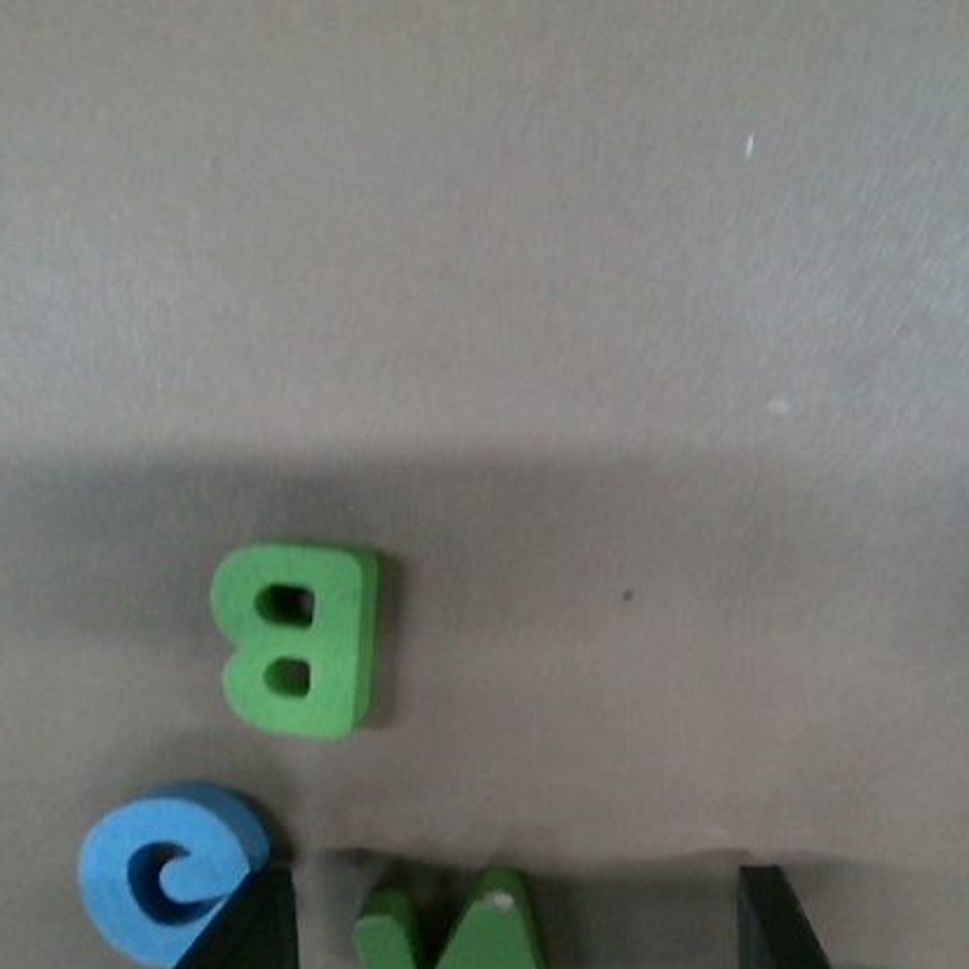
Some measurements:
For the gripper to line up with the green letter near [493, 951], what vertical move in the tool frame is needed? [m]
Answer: 0.003 metres down
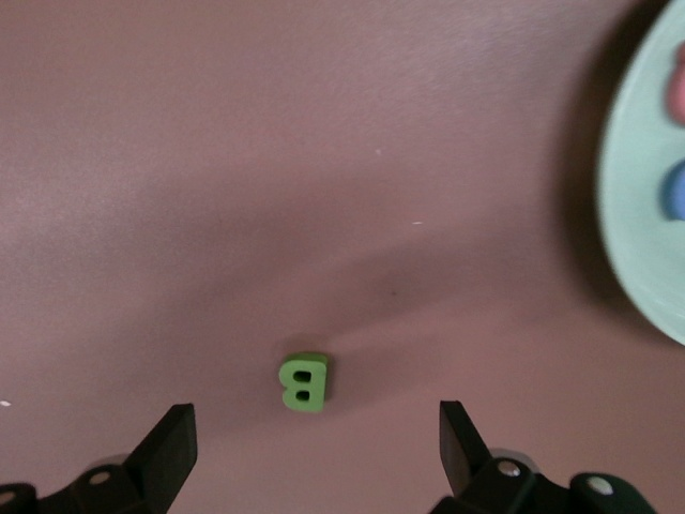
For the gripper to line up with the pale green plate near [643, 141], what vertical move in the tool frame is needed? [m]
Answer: 0.110 metres up
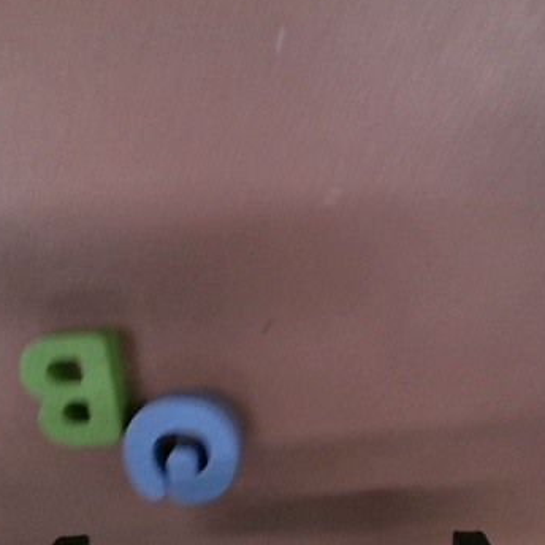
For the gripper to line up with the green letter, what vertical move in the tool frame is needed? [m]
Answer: 0.046 metres up
